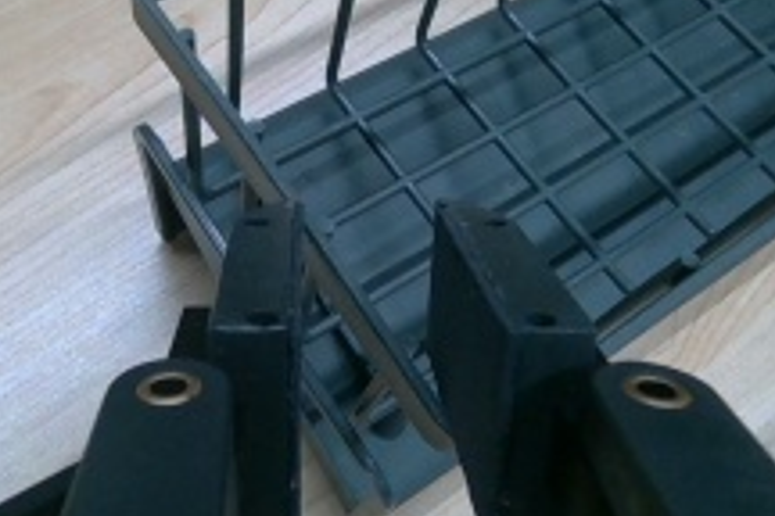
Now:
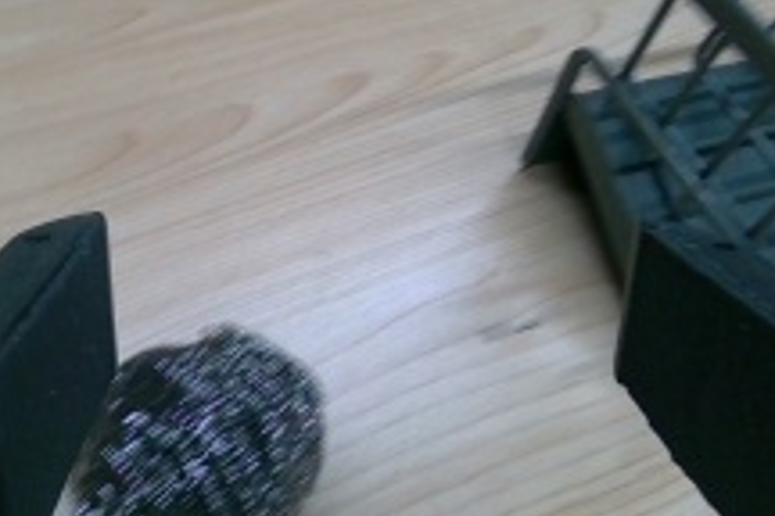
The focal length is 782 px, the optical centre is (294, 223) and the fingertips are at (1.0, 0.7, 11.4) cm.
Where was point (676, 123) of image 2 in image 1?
[316, 176]
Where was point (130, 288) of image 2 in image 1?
out of view
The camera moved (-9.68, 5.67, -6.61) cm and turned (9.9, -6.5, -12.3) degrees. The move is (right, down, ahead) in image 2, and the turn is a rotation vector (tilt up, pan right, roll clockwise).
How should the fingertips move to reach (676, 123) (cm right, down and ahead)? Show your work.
Match in image 1: (316, 176)
Lens distortion: small
Corrected for the turn = (316, 176) rotated by (-9.9, 6.5, 12.3) degrees = (400, 326)
Shift in x = 400 - 676 = -276 px
Pixels from centre = 400 - 294 = 106 px
Depth = (focal length * move right - pixels from centre * move ahead) / shift = (782 * (-9.68) - 106 * (-6.61)) / (-276) = (-7569.76 - (-700.66)) / (-276) = -6869.1 / (-276) = 24.9 cm
Right of the camera = (x - centre x) * depth / focal length = (676 - 294) * 24.9 / 782 = 12.2 cm
Down from the camera = (y - centre y) * depth / focal length = (123 - 223) * 24.9 / 782 = -3.2 cm
Offset = (right, down, depth) - fingertips = (12.2, -3.2, 24.9) - (1.0, 0.7, 11.4) = (11.2, -3.9, 13.5) cm
If I closed now, would that point be between the fingertips? no
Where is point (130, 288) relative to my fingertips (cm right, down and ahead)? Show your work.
Match in image 1: out of view, so can't triangulate
Depth ~ 23.8 cm
Right of the camera = (x - centre x) * depth / focal length = (130 - 294) * 23.8 / 782 = -5.0 cm
Down from the camera = (y - centre y) * depth / focal length = (288 - 223) * 23.8 / 782 = 2.0 cm
Offset = (right, down, depth) - fingertips = (-5.0, 2.0, 23.8) - (1.0, 0.7, 11.4) = (-6.0, 1.3, 12.4) cm
If I closed now, would that point be between the fingertips? no
